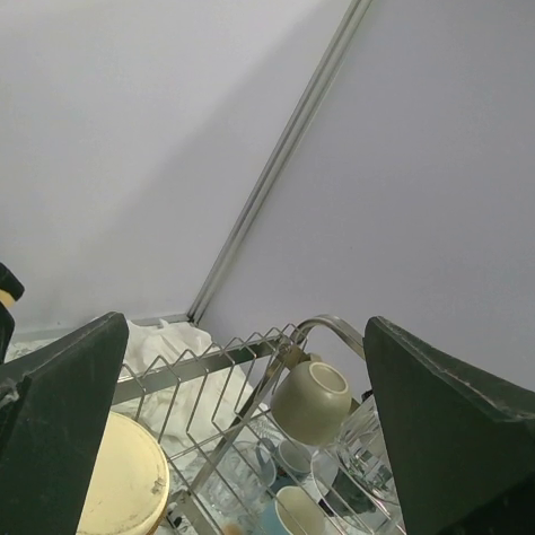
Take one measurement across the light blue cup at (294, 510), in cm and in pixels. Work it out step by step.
Physical size ~ 8.6 cm
Endpoints: (264, 510), (322, 510)
Size in the image = 322 - 264 = 58 px
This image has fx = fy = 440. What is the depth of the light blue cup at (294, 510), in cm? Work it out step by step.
Distance from the camera = focal length * physical size / size in the image = 440 * 8.6 / 58 = 65.2 cm
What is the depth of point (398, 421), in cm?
11.6
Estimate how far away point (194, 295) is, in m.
1.110
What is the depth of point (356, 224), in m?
0.863
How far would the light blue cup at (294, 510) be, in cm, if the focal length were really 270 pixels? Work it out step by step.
Distance from the camera = focal length * physical size / size in the image = 270 * 8.6 / 58 = 40.0 cm
